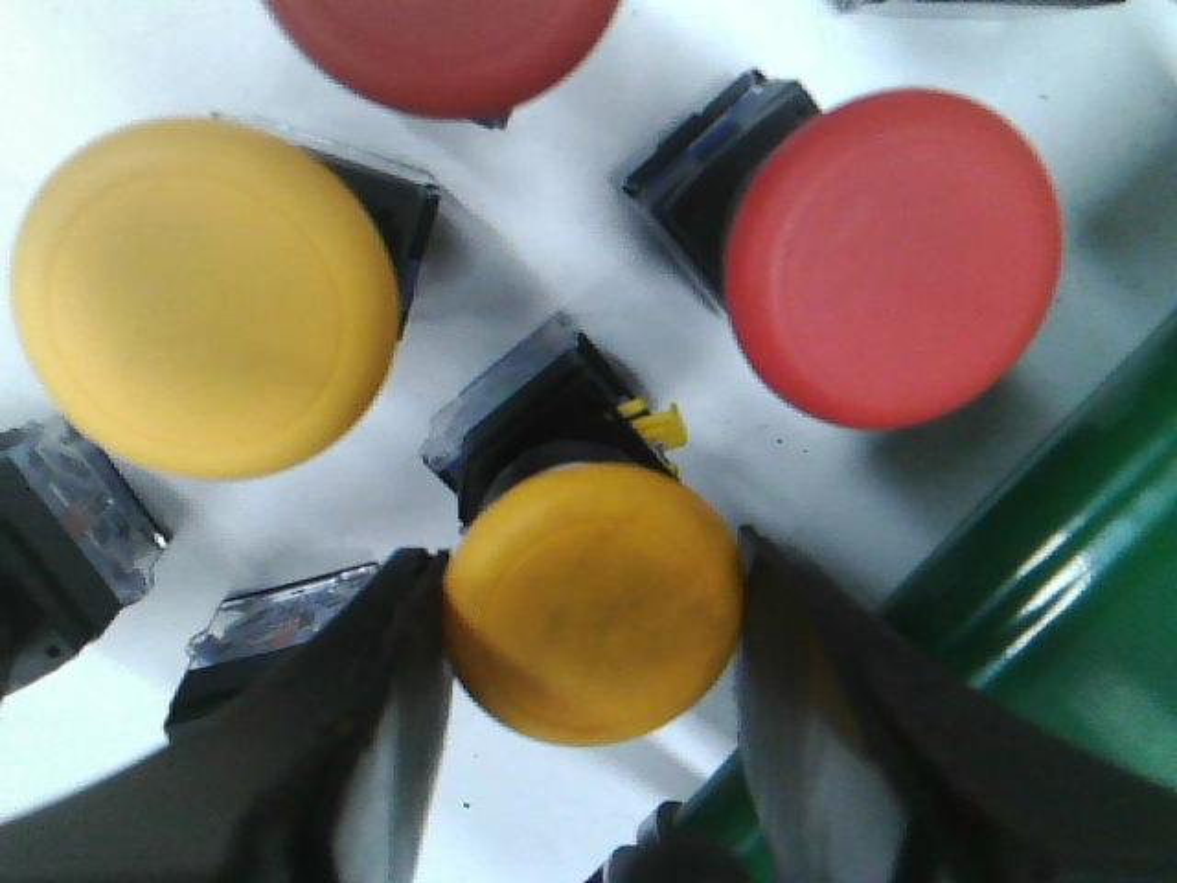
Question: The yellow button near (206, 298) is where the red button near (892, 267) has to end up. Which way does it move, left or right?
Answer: Left.

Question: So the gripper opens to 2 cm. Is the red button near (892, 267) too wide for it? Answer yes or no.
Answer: Yes.

